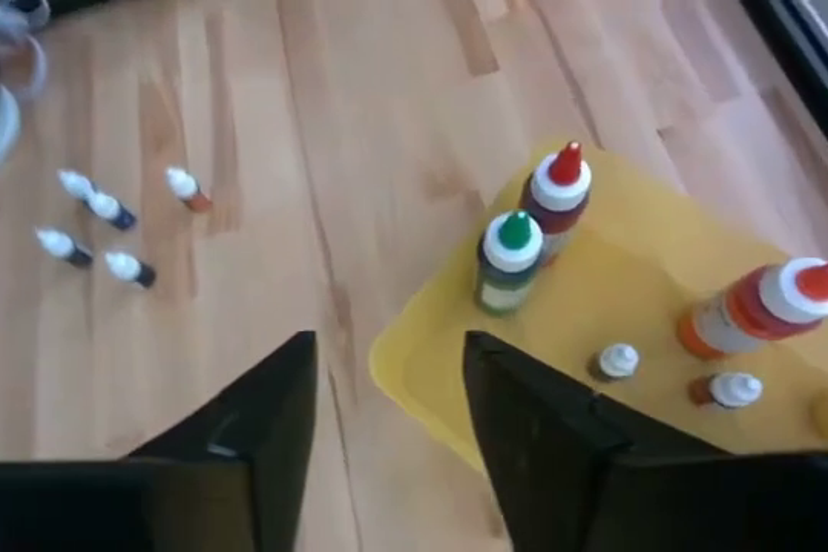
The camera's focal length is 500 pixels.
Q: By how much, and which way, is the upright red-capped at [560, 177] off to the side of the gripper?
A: 9.2 cm to the right
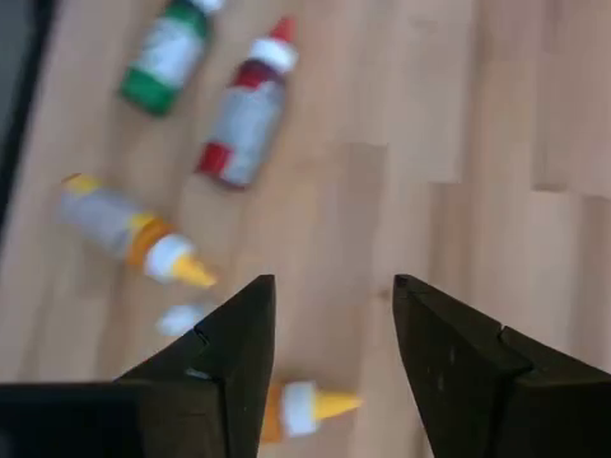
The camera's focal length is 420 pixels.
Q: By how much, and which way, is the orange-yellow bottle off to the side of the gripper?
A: 11.5 cm to the left
